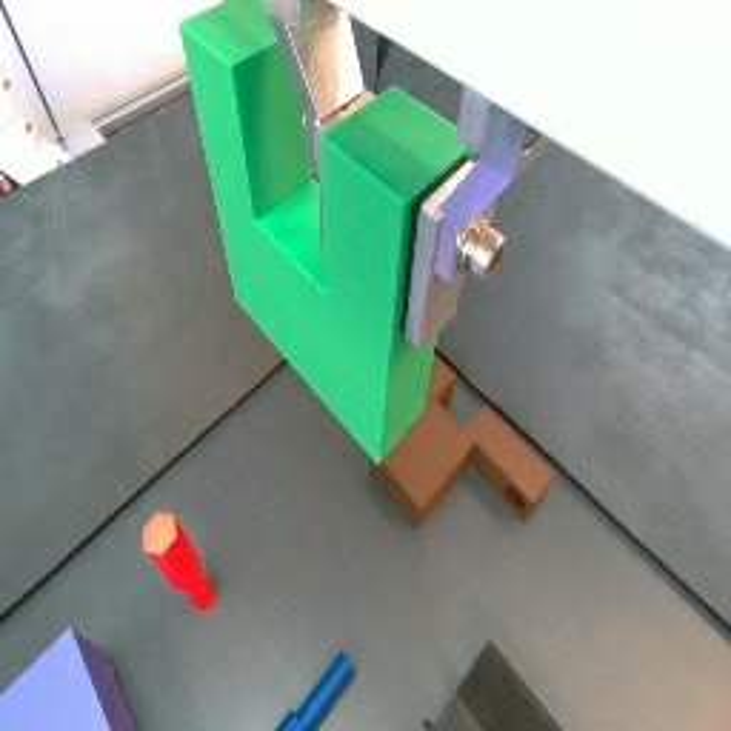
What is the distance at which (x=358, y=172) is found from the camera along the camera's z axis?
124mm

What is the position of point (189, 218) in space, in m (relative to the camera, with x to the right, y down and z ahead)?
(-0.155, -0.105, 0.414)

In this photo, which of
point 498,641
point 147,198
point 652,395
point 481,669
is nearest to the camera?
point 481,669

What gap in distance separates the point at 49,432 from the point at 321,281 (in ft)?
1.020

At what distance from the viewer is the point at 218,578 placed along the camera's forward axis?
36.8cm

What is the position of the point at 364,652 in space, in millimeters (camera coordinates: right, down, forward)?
(5, 162, 339)

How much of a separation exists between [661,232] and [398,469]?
243 millimetres

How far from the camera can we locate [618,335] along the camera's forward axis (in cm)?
37.2

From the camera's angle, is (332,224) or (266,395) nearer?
(332,224)

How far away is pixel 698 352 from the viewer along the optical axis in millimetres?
335

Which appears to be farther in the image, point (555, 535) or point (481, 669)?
point (555, 535)

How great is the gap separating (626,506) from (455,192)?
0.348 metres

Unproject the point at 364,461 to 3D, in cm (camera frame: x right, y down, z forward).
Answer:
(0.7, 6.5, 41.7)

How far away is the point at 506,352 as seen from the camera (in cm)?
43.0

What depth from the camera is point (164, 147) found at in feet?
1.308

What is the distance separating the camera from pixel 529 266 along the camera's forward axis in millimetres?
409

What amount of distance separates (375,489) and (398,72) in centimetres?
29.2

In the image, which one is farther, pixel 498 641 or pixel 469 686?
pixel 498 641

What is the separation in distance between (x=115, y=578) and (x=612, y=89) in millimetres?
420

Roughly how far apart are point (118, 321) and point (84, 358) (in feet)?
0.116

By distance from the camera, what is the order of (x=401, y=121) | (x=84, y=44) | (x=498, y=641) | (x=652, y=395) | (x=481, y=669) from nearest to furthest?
(x=401, y=121) → (x=481, y=669) → (x=498, y=641) → (x=652, y=395) → (x=84, y=44)

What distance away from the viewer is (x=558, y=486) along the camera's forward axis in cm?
40.0

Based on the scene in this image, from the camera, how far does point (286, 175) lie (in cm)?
18.5
